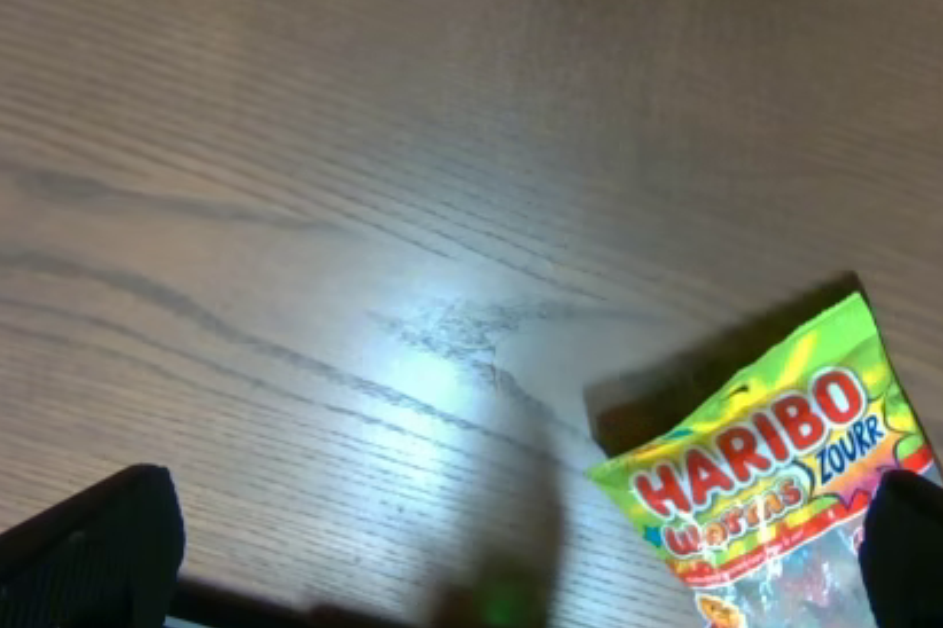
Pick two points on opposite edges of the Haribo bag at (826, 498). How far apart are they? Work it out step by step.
Real span ≈ 12.5 cm
Endpoints: (693, 590), (922, 433)
Apparent span = √((922 − 693)² + (590 − 433)²) = 278 px
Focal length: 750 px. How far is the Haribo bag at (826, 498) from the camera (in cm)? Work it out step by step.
Distance from the camera = focal length × real span ÷ apparent span = 750 × 12.5 ÷ 278 = 33.7 cm
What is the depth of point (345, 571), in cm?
37.6
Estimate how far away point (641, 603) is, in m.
0.37
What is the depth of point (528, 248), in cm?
33.8
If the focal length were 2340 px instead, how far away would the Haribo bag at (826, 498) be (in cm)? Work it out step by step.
Distance from the camera = focal length × real span ÷ apparent span = 2340 × 12.5 ÷ 278 = 105.2 cm
